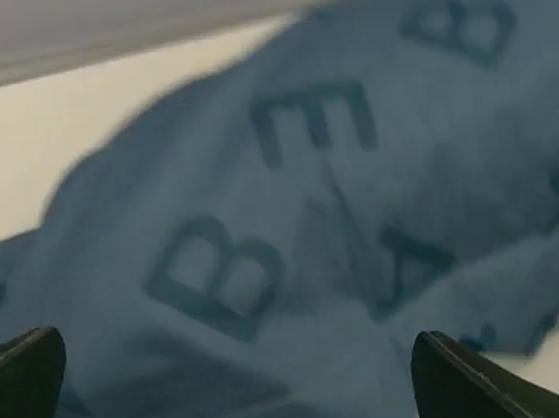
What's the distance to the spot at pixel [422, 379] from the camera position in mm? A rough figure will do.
142mm
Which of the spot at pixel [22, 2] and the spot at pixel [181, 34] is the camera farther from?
the spot at pixel [181, 34]
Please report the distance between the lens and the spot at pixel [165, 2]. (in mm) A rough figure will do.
752mm
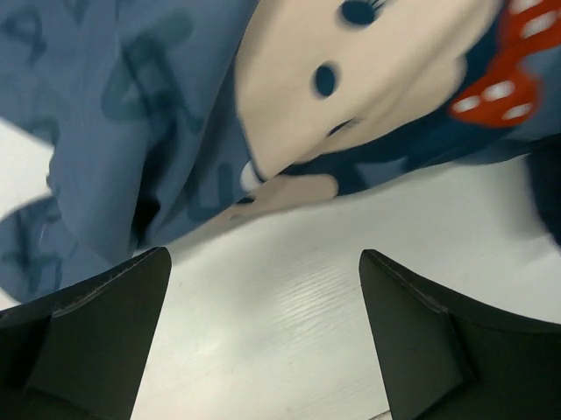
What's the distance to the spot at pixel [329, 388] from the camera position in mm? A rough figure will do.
318mm
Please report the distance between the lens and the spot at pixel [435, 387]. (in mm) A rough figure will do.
81mm
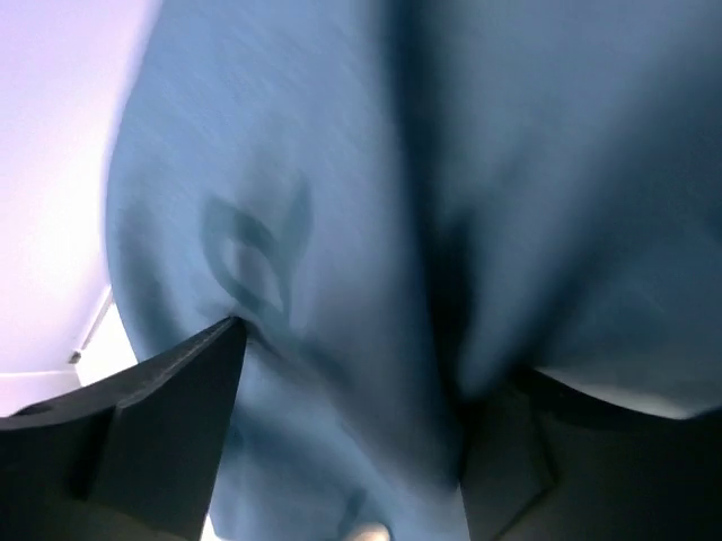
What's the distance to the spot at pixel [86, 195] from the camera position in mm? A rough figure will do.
469mm
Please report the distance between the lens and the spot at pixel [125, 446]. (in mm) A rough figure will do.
76mm
